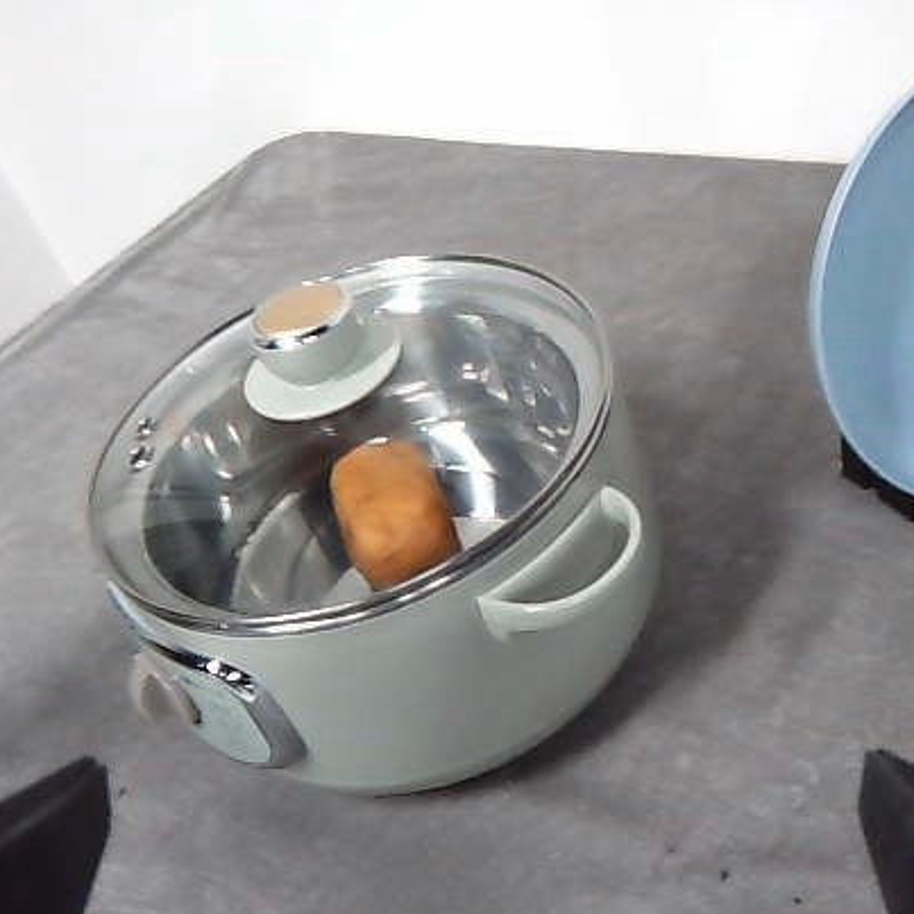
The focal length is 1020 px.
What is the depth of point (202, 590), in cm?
47.8
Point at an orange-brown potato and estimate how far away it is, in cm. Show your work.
Position in the image: (391, 511)
Opposite edges: (343, 530), (438, 488)
Apparent size = sqrt((438 - 343)**2 + (530 - 488)**2) = 104 px
True size ~ 4.8 cm
Distance from the camera = focal length * true size / apparent size = 1020 * 4.8 / 104 = 47.1 cm
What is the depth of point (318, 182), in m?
0.967
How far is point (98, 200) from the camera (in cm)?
139.7
